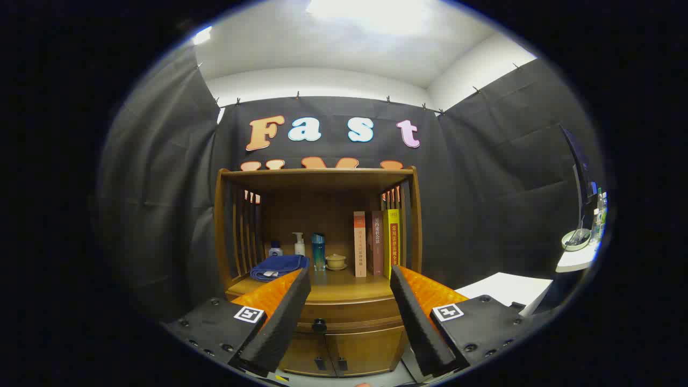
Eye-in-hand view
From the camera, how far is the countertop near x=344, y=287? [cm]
50.8 cm
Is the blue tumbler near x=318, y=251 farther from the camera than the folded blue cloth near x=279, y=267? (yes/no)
Yes
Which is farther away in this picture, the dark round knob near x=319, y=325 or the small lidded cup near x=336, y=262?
The small lidded cup
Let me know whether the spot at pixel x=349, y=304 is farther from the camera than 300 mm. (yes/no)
Yes
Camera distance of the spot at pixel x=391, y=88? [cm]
211.6 cm
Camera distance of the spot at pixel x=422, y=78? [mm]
2170 mm
